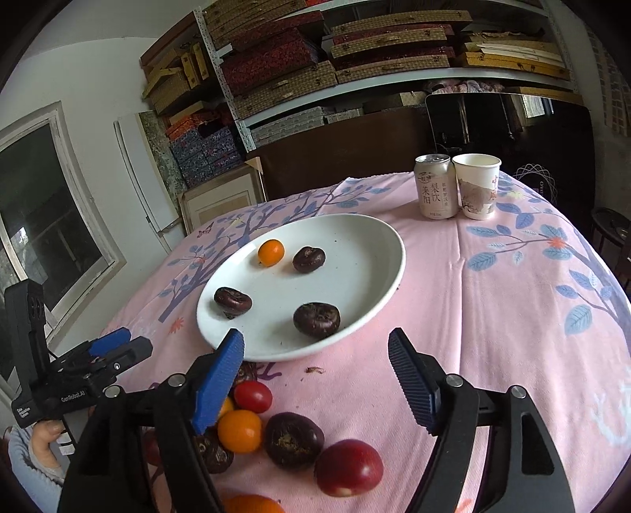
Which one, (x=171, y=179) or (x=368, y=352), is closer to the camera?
(x=368, y=352)

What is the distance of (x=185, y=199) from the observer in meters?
1.355

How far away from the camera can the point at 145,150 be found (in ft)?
3.660

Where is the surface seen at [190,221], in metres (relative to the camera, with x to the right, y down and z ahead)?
(-0.819, -0.304, 1.398)

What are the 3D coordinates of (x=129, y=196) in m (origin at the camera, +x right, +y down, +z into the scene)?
(-1.116, -0.432, 1.075)

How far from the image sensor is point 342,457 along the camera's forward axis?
0.103m

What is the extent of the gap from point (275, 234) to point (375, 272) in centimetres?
18.3

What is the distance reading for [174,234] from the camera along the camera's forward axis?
55.56 inches

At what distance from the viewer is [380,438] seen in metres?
0.133

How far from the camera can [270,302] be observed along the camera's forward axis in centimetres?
28.6

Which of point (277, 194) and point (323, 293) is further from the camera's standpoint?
point (277, 194)

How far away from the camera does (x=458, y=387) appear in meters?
0.066

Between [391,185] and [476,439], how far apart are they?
0.477m

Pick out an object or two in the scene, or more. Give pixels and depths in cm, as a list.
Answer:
- white plate (371, 253): 29.6 cm
- small orange fruit (271, 253): 33.9 cm
- pink tablecloth (493, 308): 17.5 cm
- paper cup (477, 186): 25.6 cm

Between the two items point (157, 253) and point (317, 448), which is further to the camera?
point (157, 253)

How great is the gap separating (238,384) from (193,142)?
1.585 meters

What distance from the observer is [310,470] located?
12.6cm

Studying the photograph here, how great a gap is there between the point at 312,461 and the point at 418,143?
1136 mm
